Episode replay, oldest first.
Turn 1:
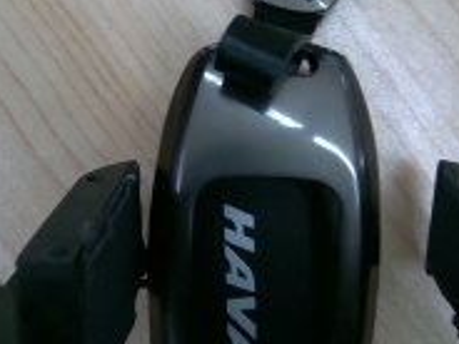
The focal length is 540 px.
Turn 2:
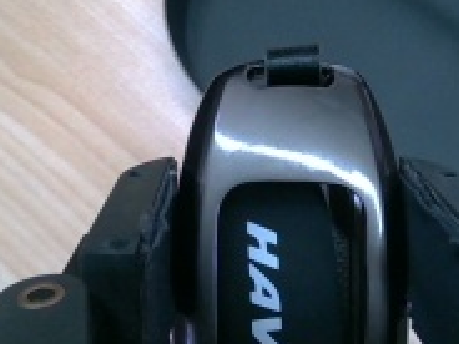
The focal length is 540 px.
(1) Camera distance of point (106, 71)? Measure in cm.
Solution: ~26.3 cm.
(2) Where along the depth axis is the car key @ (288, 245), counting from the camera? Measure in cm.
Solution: ~8.5 cm.
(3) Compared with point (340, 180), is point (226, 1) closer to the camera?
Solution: No.
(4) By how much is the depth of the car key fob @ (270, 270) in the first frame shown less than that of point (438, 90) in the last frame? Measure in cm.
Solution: 14.4 cm.
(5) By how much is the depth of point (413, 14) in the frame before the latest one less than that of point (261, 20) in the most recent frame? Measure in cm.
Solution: 14.3 cm.
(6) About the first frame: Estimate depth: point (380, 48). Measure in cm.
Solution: ~11.0 cm.
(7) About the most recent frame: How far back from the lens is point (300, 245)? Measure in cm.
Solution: ~8.5 cm.
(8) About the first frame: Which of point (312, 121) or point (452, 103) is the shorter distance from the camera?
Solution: Point (312, 121).
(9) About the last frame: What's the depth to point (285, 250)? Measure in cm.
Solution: ~8.5 cm.
